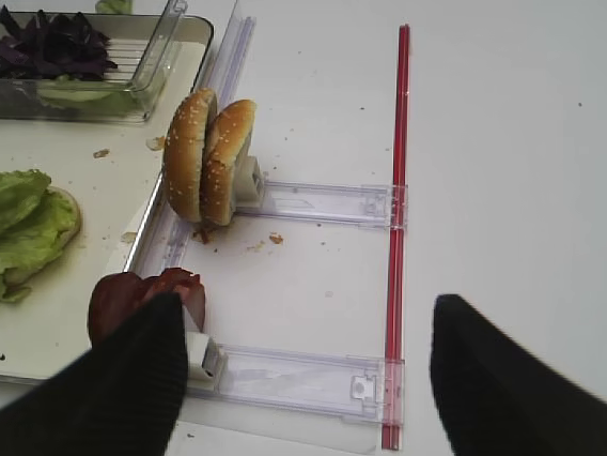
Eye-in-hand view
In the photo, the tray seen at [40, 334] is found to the left of the gripper.
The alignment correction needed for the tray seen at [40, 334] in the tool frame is 18 centimeters left and 15 centimeters down.
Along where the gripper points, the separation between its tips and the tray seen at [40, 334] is 20 centimeters.
